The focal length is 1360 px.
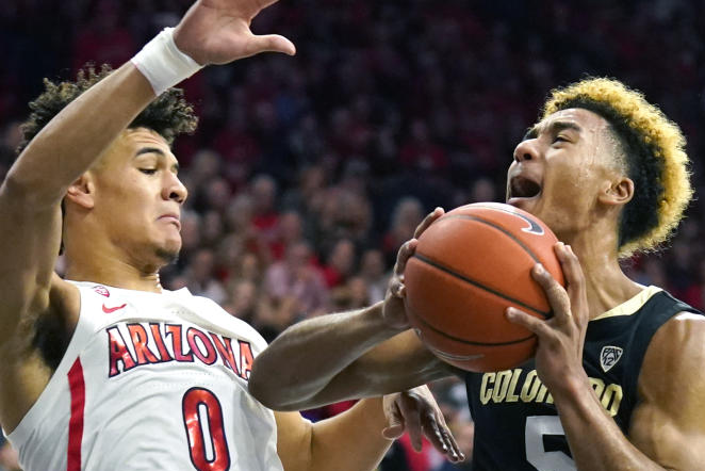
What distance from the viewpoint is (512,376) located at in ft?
10.3

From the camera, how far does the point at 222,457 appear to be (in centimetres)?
341

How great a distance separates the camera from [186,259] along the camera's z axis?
388 inches

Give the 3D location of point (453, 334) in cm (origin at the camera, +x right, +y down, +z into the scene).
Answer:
(21, 20, 281)

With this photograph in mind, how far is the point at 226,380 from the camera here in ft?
11.6

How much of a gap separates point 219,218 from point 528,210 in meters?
6.95

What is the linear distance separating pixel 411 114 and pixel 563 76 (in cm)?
236

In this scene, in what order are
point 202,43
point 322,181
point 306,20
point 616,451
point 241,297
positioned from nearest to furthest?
point 616,451
point 202,43
point 241,297
point 322,181
point 306,20

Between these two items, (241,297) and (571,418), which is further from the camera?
(241,297)

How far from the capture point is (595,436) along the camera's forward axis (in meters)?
2.69

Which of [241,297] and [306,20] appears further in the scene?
[306,20]

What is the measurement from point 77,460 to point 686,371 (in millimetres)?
1493

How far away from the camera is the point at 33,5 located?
40.1 ft

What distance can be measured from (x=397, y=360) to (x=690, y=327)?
757mm

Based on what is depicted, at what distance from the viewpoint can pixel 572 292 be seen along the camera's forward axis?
2.79m

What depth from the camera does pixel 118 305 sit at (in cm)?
356

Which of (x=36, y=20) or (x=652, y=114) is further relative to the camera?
(x=36, y=20)

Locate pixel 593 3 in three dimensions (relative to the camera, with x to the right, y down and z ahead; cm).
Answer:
(286, -275, 1622)

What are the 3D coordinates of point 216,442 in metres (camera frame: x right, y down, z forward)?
(-0.34, 0.52, 3.43)

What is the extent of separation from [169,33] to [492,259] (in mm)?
1000

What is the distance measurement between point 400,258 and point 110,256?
1108 millimetres

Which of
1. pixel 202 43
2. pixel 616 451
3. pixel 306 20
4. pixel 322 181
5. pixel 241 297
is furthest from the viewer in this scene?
pixel 306 20

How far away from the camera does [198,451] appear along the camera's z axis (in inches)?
133
